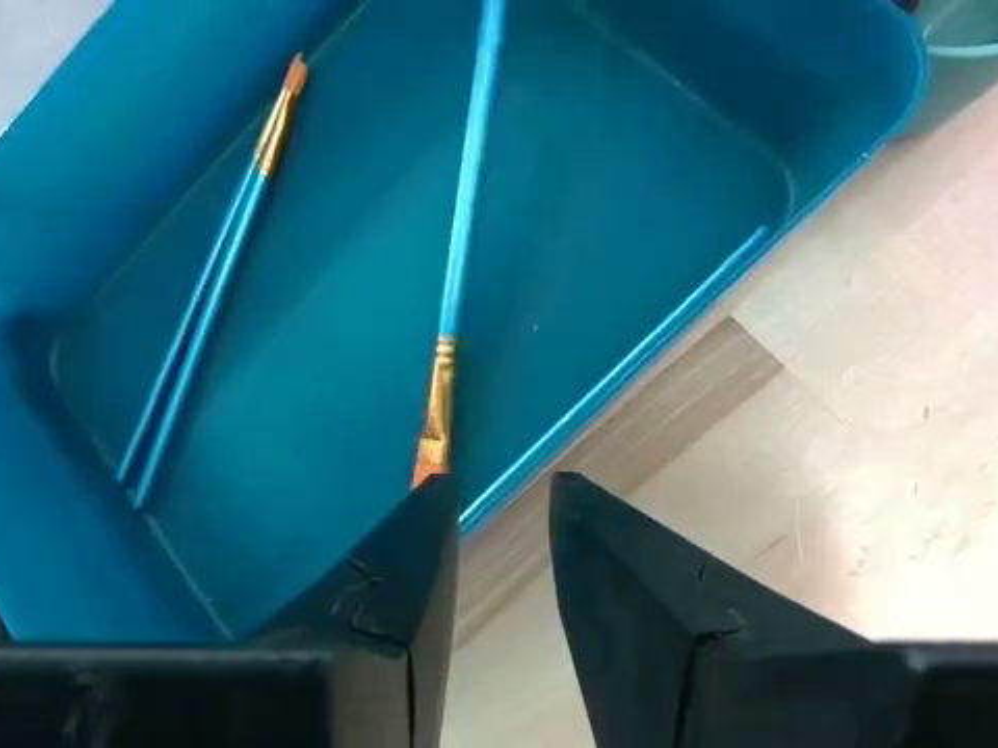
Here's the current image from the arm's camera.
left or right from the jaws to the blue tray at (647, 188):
right
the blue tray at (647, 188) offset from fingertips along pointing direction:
13 centimeters
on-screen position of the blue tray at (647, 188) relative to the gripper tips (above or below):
above
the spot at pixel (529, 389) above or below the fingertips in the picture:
above
